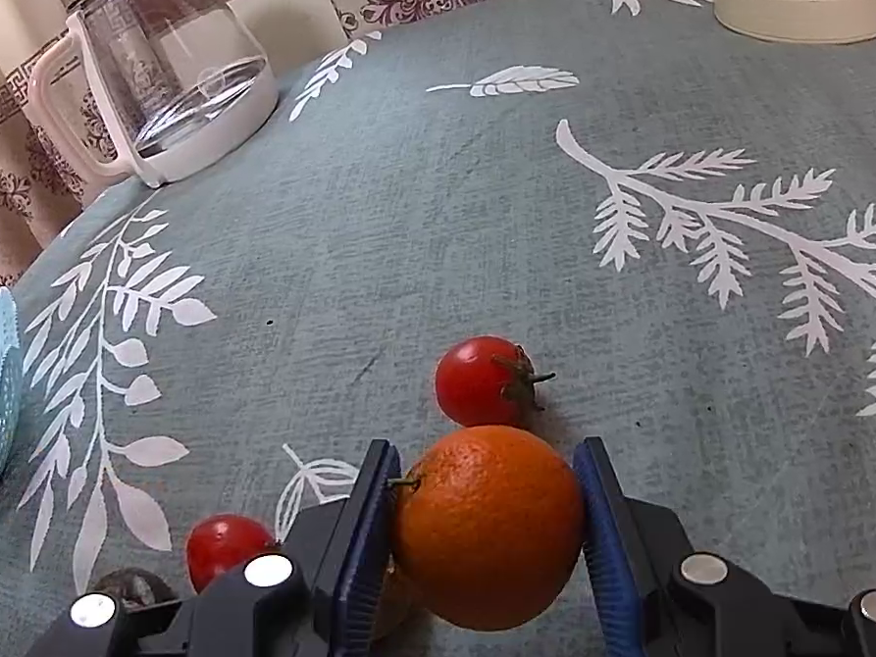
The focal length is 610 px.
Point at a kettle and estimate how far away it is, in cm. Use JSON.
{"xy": [183, 81], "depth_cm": 45.9}
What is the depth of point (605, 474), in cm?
10.1
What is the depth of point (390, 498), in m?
0.103
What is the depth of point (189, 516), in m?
0.185
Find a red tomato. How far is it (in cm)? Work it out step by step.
Position in the image: (489, 379)
Edge pixels: (435, 381), (542, 381)
Size in pixels = 542 - 435 = 107 px
Physical size ≈ 3.0 cm
Distance from the camera = focal length · physical size / size in pixels = 610 · 3.0 / 107 = 17.1 cm
